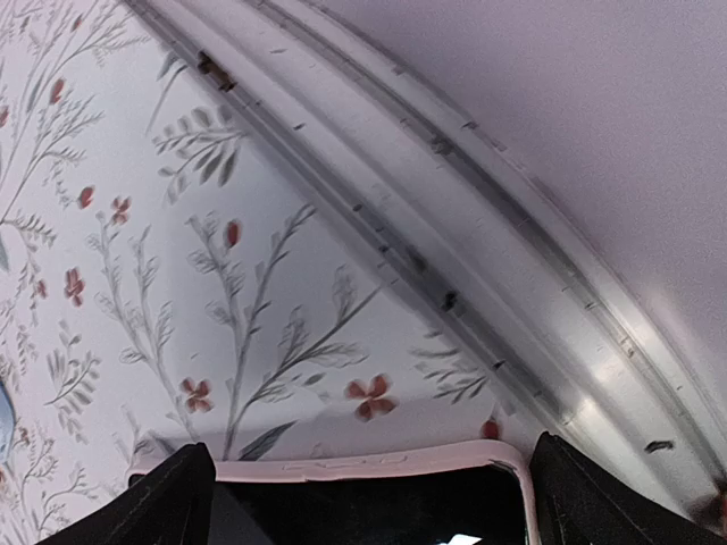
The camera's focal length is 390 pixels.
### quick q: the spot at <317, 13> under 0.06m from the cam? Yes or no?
No.

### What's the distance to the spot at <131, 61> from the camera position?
About 0.128m.

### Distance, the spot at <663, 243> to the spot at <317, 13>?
About 0.127m.

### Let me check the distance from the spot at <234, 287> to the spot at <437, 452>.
About 0.078m.

